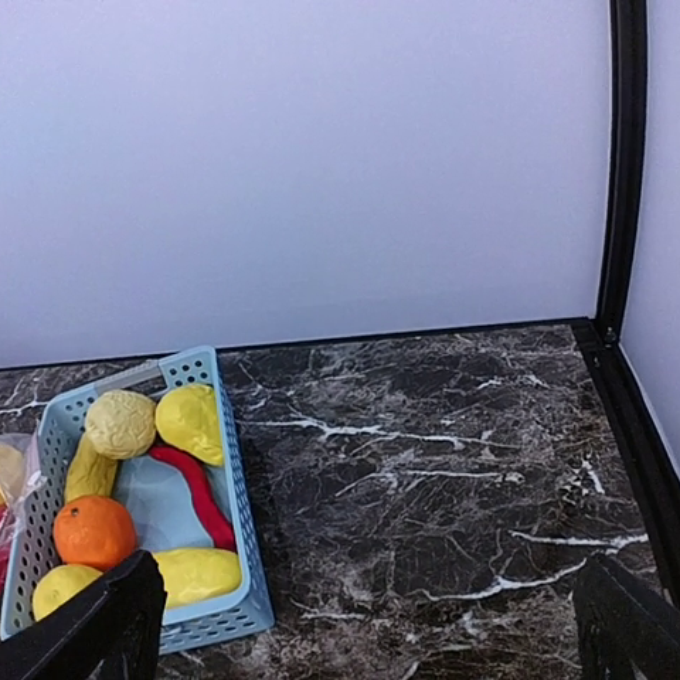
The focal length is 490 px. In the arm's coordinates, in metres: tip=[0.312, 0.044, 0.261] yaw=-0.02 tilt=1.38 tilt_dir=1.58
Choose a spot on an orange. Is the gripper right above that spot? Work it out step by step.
Orange: at (92, 527)
Going straight down, the gripper lands: below the image
Gap right in the image ≈ -0.260 m
Gap up in the image ≈ 0.136 m
Image right, in the arm's axes = (cos(yaw), sin(yaw)) = (cos(-0.02), sin(-0.02)) = (1.000, -0.020)
Image up, in the arm's axes = (-sin(yaw), cos(yaw)) = (0.020, 1.000)
Move = gap right * image right + gap up * image up = -0.260 * (1.000, -0.020) + 0.136 * (0.020, 1.000) = (-0.257, 0.141) m
New position = tip + move = (0.312, 0.044) + (-0.257, 0.141) = (0.055, 0.185) m
Distance to move = sqrt((-0.257)^2 + 0.141^2) = 0.293 m
Lined up (within 0.02 m)? 0.293 >= 0.02, so no
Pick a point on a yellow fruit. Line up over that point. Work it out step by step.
Yellow fruit: at (187, 418)
Going straight down, the gripper lands: below the image
Gap right in the image ≈ -0.204 m
Gap up in the image ≈ 0.266 m
Image right, in the arm's axes = (cos(yaw), sin(yaw)) = (cos(-0.02), sin(-0.02)) = (1.000, -0.020)
Image up, in the arm's axes = (-sin(yaw), cos(yaw)) = (0.020, 1.000)
Move = gap right * image right + gap up * image up = -0.204 * (1.000, -0.020) + 0.266 * (0.020, 1.000) = (-0.199, 0.270) m
New position = tip + move = (0.312, 0.044) + (-0.199, 0.270) = (0.113, 0.314) m
Distance to move = sqrt((-0.199)^2 + 0.270^2) = 0.335 m
Lined up to begin with (within 0.02 m)? 0.335 >= 0.02, so no
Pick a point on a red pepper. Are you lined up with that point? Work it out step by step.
Red pepper: at (177, 459)
Going straight down, the gripper lands: below the image
Gap right in the image ≈ -0.227 m
Gap up in the image ≈ 0.248 m
Image right, in the arm's axes = (cos(yaw), sin(yaw)) = (cos(-0.02), sin(-0.02)) = (1.000, -0.020)
Image up, in the arm's axes = (-sin(yaw), cos(yaw)) = (0.020, 1.000)
Move = gap right * image right + gap up * image up = -0.227 * (1.000, -0.020) + 0.248 * (0.020, 1.000) = (-0.222, 0.253) m
New position = tip + move = (0.312, 0.044) + (-0.222, 0.253) = (0.090, 0.297) m
Distance to move = sqrt((-0.222)^2 + 0.253^2) = 0.337 m
Lined up (within 0.02 m)? 0.337 >= 0.02, so no
